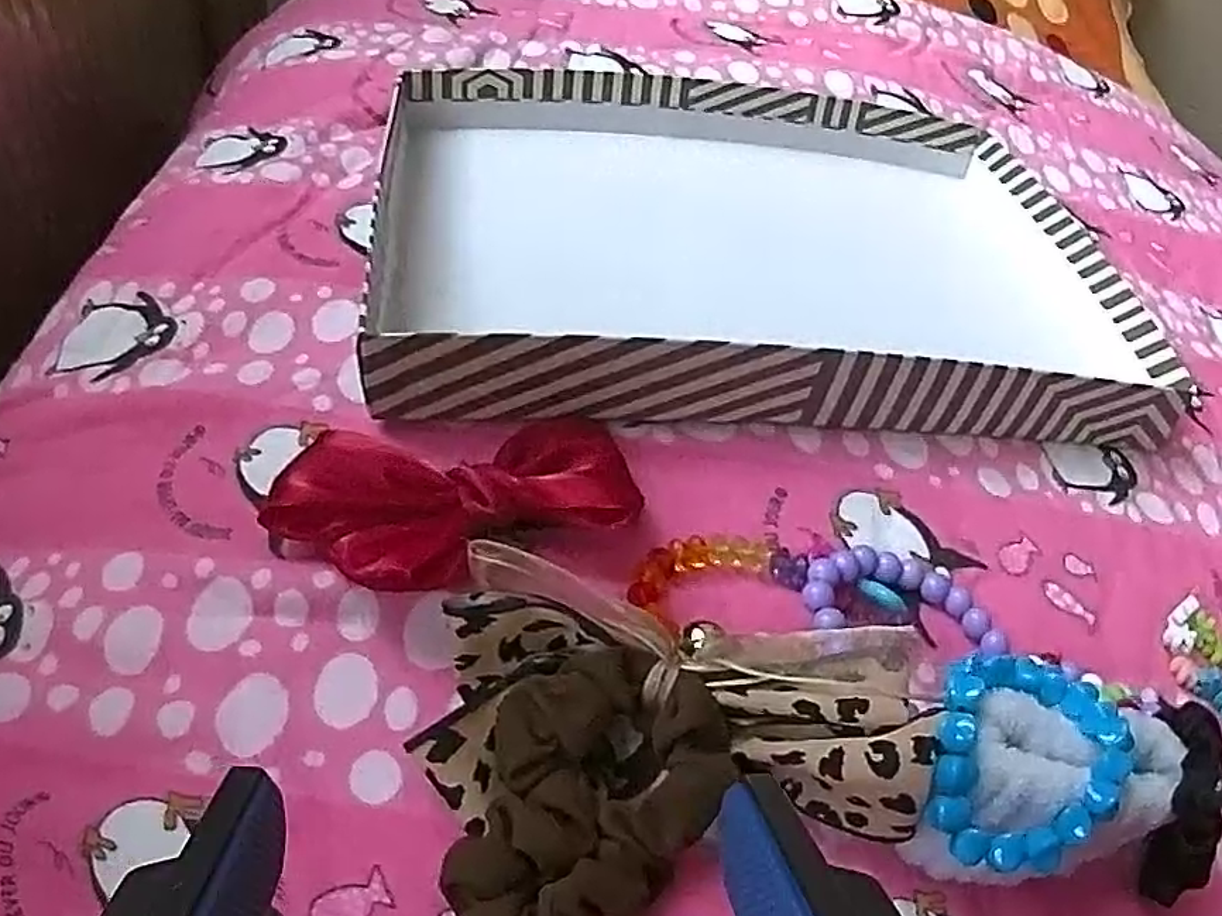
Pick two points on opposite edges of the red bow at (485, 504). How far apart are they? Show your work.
True span: about 10.8 cm
Edges: (257, 515), (642, 498)
Span in pixels = sqrt((642 - 257)^2 + (515 - 498)^2) = 385 px
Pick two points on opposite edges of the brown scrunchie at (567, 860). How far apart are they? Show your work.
True span: about 4.5 cm
Edges: (494, 780), (672, 863)
Span in pixels = sqrt((672 - 494)^2 + (863 - 780)^2) = 196 px
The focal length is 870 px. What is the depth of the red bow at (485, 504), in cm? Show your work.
Distance = focal length * true span / span in pixels = 870 * 10.8 / 385 = 24.4 cm
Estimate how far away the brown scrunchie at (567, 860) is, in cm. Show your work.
Distance = focal length * true span / span in pixels = 870 * 4.5 / 196 = 20.0 cm
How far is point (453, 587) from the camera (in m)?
0.237
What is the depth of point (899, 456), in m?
0.283
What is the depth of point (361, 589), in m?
0.245
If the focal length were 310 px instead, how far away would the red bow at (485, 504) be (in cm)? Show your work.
Distance = focal length * true span / span in pixels = 310 * 10.8 / 385 = 8.7 cm
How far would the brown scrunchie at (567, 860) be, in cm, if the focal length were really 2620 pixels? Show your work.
Distance = focal length * true span / span in pixels = 2620 * 4.5 / 196 = 60.2 cm
